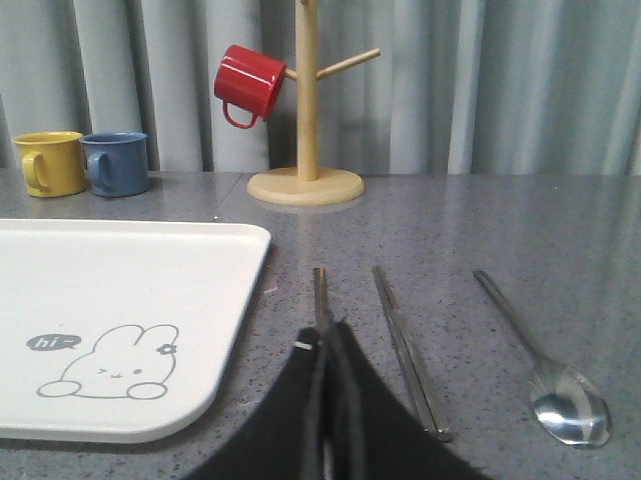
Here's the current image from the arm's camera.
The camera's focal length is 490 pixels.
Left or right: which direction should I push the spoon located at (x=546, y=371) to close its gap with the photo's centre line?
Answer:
left
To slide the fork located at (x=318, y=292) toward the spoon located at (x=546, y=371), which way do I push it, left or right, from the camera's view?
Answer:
right
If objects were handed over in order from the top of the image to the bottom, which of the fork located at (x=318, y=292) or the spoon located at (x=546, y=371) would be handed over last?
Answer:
the spoon
